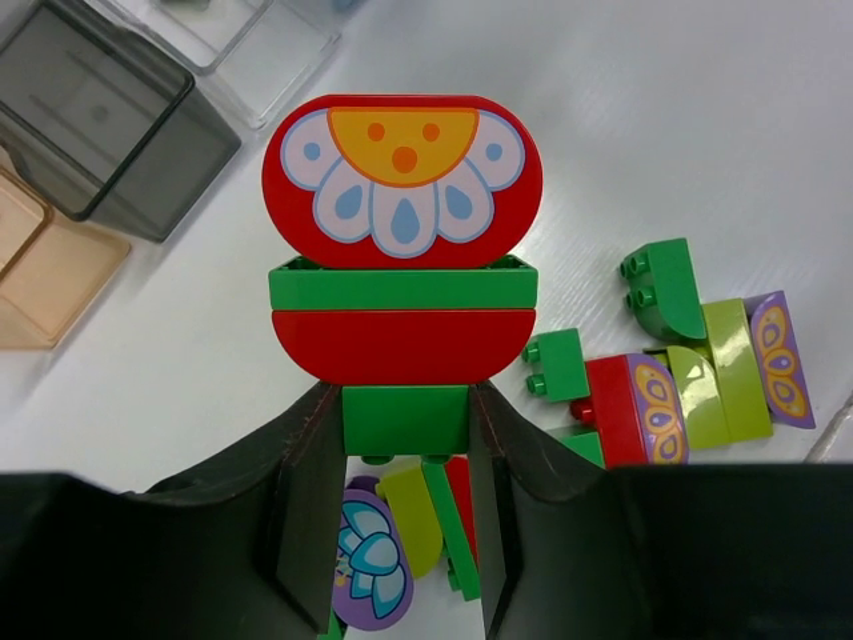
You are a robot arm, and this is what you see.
Question: Which horizontal direction does the green brick near (303,286) take toward the small dark green lego near (661,299) in this image, right or left?
Options: right | left
Answer: right

Question: Is the small dark green lego near (661,299) over 8 centimetres wide?
Options: Yes | No
Answer: No

Question: would the small dark green lego near (661,299) travel farther from the camera or closer to it on its way to the green brick near (303,286)?
Options: closer | farther
Answer: closer

